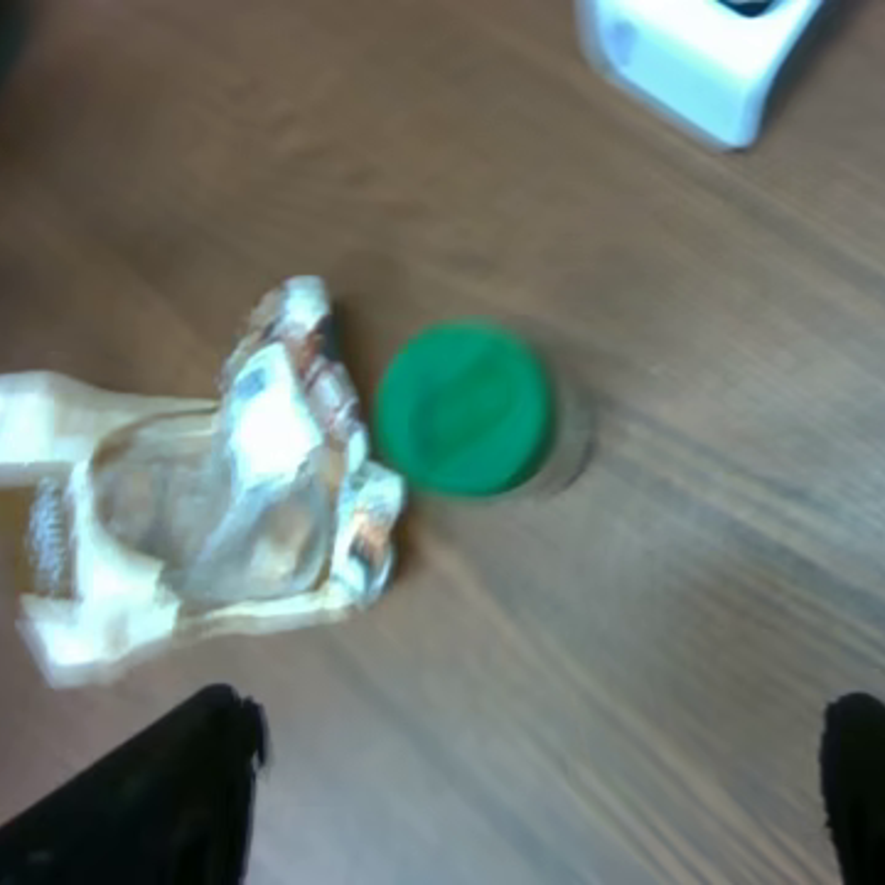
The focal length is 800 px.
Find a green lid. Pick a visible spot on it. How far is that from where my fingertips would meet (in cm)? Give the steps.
Where the fingertips would meet: at (556, 731), depth ≈ 9.5 cm
Green lid: at (463, 404), depth ≈ 29.0 cm
Forward = object depth - fingertip depth = 29.0 - 9.5 = 19.5 cm
Right of the fingertips ≈ -3.4 cm
Down from the fingertips ≈ -4.7 cm
Straight-line distance = √(forward² + right² + down²) = √(19.5² + (-3.4)² + (-4.7)²) = 20.3 cm
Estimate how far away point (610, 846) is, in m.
0.342
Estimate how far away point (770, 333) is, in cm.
35.0
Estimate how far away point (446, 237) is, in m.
0.392
